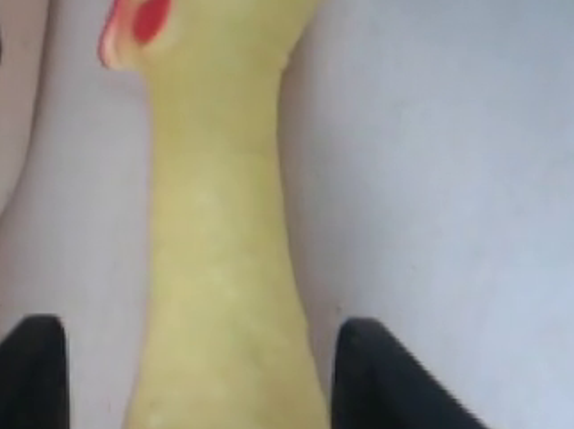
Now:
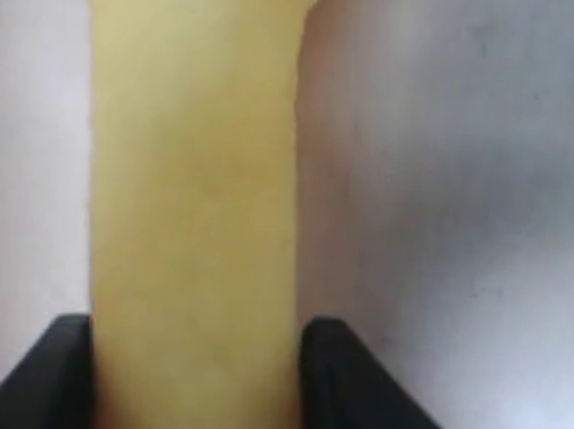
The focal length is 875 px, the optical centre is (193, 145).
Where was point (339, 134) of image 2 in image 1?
[303, 176]
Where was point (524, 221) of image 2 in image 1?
[420, 226]
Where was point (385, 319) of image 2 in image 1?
[333, 299]
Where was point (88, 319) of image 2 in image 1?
on the gripper
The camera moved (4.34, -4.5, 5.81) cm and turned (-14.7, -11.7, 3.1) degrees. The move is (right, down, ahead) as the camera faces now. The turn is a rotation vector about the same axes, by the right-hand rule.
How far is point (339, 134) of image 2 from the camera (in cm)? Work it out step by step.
Same point in image 1: (303, 176)
Lens distortion: small
With the camera's turn undone = (303, 176) rotated by (14.7, 11.7, -3.1) degrees = (494, -68)
Parallax in y = -68 - 134 = -202 px
Pixels from centre = -68 - 145 = -213 px
Depth = (focal length * move down - pixels from centre * move ahead) / parallax = (875 * (-4.5) - (-213) * 5.81) / (-202) = (-3937.5 - (-1237.53)) / (-202) = -2699.97 / (-202) = 13.4 cm
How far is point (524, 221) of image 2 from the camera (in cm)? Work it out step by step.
Same point in image 1: (420, 226)
Lens distortion: small
With the camera's turn undone = (420, 226) rotated by (14.7, 11.7, -3.1) degrees = (627, -22)
Parallax in y = -22 - 221 = -243 px
Pixels from centre = -22 - 145 = -167 px
Depth = (focal length * move down - pixels from centre * move ahead) / parallax = (875 * (-4.5) - (-167) * 5.81) / (-243) = (-3937.5 - (-970.27)) / (-243) = -2967.23 / (-243) = 12.2 cm
